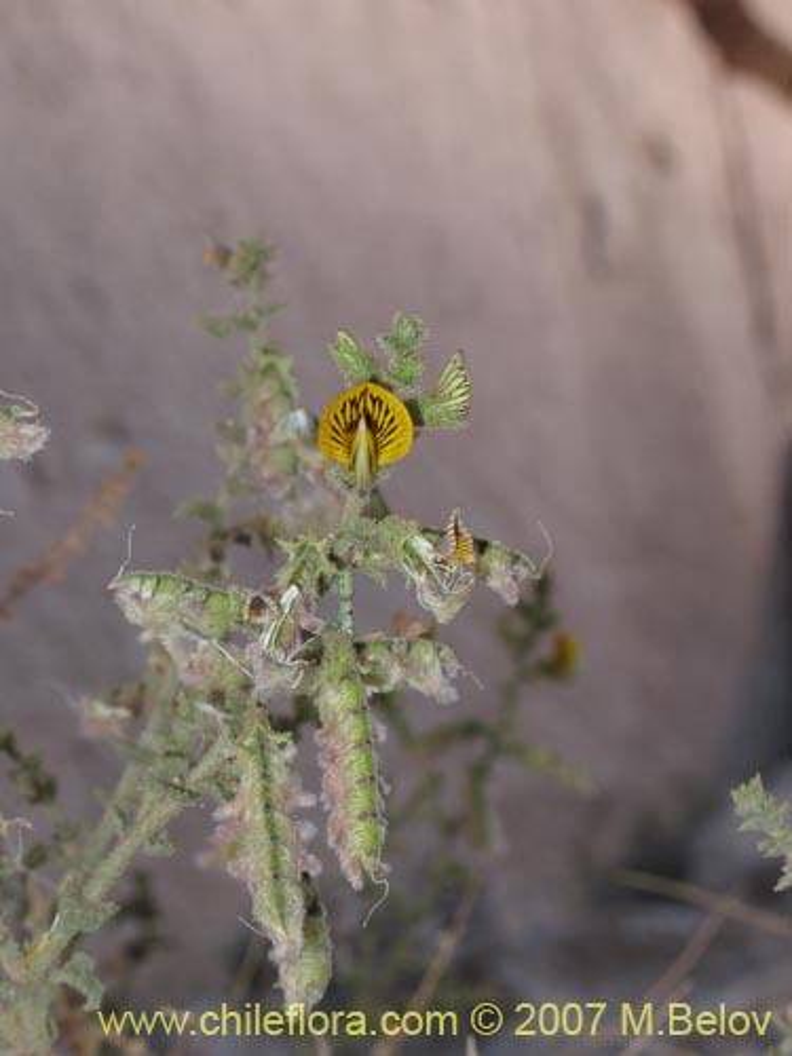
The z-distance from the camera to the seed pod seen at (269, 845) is 20 centimeters.
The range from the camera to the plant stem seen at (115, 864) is 22 centimeters.
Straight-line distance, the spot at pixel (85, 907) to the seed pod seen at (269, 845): 3 centimeters.
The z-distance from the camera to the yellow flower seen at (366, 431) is 21 centimeters.
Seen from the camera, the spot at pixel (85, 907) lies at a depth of 22 centimeters.
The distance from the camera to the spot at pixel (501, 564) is 21 centimeters.
